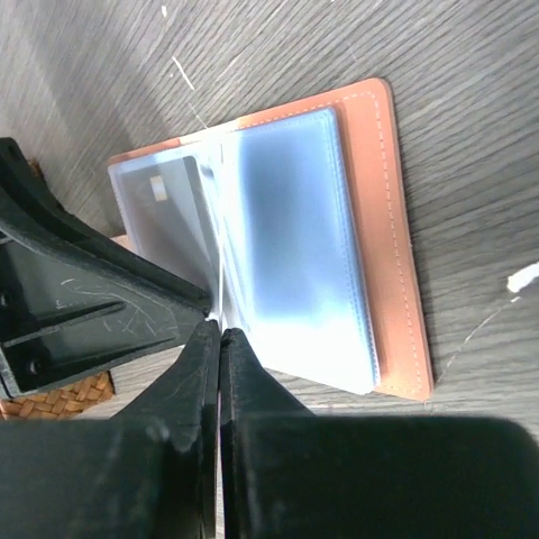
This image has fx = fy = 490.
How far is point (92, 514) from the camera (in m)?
0.030
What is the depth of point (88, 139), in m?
0.270
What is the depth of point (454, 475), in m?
0.032
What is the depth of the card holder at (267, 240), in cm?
19.1
